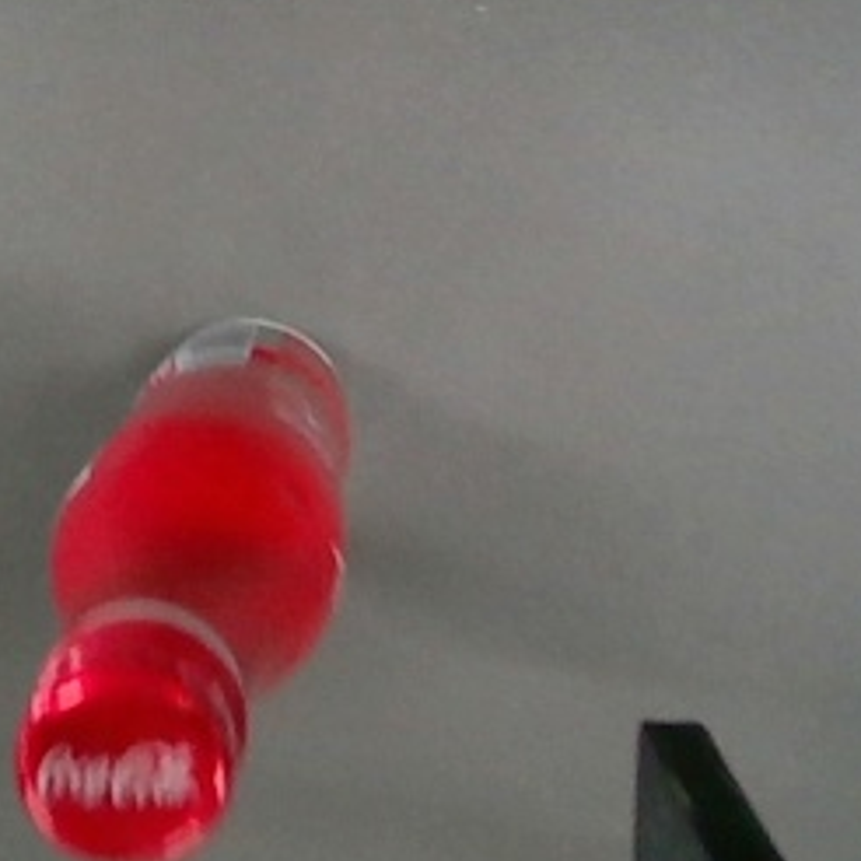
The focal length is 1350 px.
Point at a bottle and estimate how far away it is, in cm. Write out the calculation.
Location: (197, 537)
Edges: (58, 529), (306, 653)
Size in the image = sqrt((306 - 58)^2 + (653 - 529)^2) = 277 px
True size ≈ 4.2 cm
Depth = focal length * true size / size in the image = 1350 * 4.2 / 277 = 20.5 cm
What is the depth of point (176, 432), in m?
0.221
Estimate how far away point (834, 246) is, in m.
0.311
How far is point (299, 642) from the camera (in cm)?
20.1
